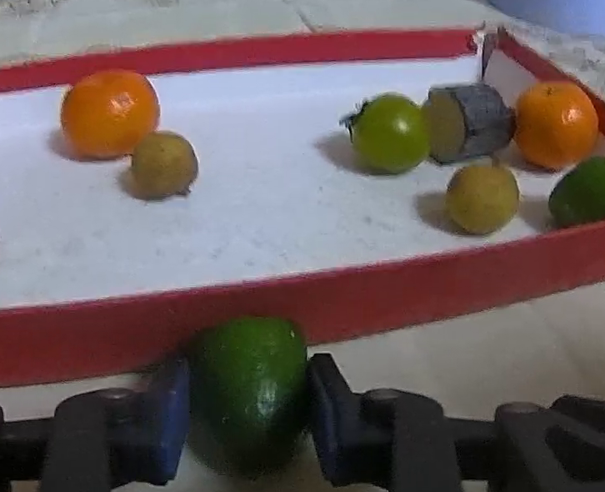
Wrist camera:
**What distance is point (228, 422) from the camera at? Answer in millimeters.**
142 mm

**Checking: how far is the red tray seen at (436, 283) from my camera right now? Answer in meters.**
0.185 m

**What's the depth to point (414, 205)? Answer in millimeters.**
259 mm

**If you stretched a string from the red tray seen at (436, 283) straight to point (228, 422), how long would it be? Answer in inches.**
3.1 in

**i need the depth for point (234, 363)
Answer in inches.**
5.8 in

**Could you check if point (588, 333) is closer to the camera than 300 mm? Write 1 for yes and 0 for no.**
1

